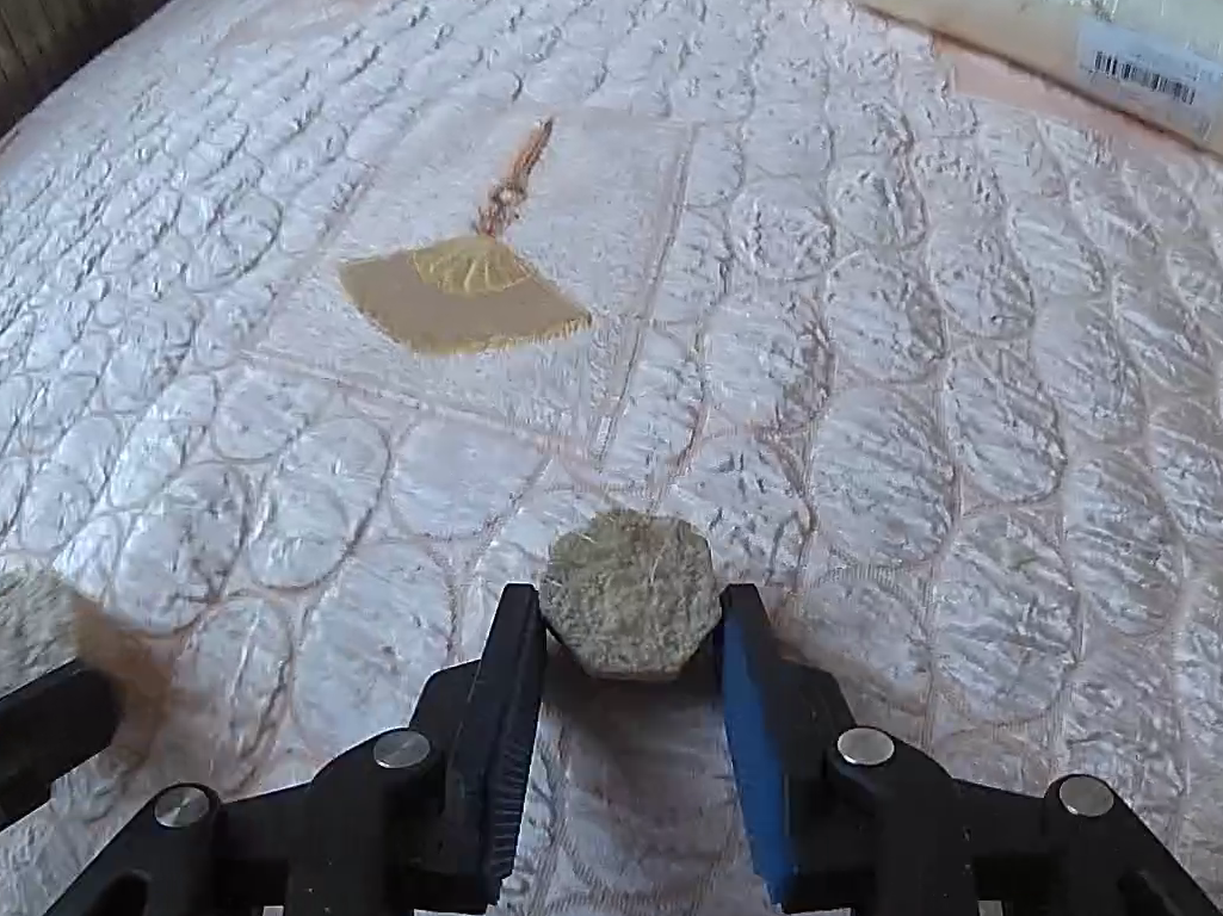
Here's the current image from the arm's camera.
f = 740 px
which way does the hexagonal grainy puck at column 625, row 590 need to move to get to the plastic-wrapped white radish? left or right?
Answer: Right
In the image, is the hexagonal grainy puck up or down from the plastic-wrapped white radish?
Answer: Down
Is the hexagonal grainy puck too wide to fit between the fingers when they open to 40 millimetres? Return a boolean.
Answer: False
